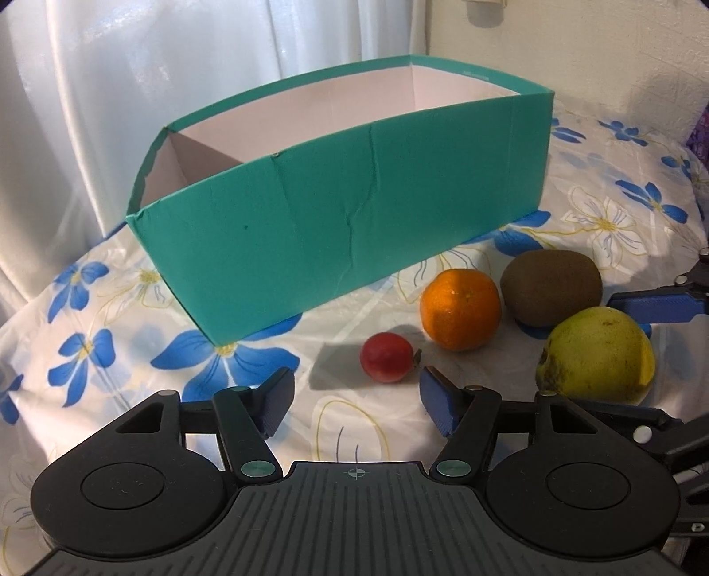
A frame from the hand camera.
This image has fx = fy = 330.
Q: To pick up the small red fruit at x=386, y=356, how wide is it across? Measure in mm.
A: 27
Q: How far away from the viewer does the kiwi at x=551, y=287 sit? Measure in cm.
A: 15.6
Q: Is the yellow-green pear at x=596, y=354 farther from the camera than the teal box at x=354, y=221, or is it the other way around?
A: teal box
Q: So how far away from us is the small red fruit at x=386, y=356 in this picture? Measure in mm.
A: 163
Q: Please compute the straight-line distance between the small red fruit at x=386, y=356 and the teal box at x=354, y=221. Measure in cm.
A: 7.5
